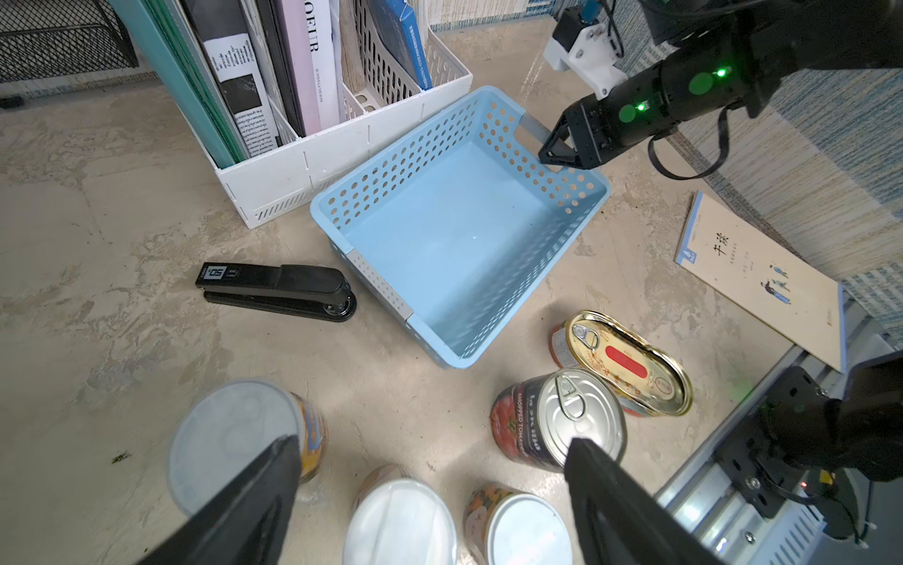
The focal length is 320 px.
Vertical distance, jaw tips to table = 240 millimeters
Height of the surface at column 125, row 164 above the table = 0 millimeters
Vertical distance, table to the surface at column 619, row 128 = 159 millimeters
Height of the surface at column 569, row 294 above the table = 0 millimeters
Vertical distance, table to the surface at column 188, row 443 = 141 millimeters
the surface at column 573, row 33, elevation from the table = 186 millimeters
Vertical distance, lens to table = 346 millimeters
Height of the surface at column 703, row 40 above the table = 237 millimeters
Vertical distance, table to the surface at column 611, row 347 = 41 millimeters
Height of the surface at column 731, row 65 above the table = 238 millimeters
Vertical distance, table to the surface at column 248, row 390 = 140 millimeters
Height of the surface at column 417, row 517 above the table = 125 millimeters
